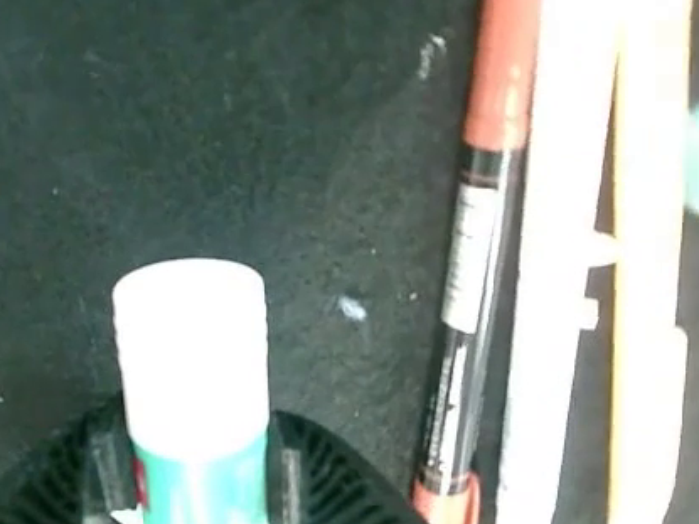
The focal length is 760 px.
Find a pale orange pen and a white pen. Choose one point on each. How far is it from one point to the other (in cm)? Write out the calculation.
Pale orange pen: at (649, 248), depth ≈ 14.7 cm
White pen: at (561, 231), depth ≈ 14.6 cm
Gap across the image ≈ 1.8 cm
Depth gap = 14.7 − 14.6 = 0.1 cm
Total distance = √(gap across the image² + depth gap²) = √(1.8² + 0.1²) = 1.8 cm
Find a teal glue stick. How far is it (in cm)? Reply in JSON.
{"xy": [186, 395], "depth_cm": 11.7}
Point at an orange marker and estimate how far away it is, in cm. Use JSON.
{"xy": [470, 275], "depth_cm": 15.2}
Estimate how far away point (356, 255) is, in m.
0.160
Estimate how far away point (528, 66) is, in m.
0.136
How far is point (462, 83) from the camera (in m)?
0.145
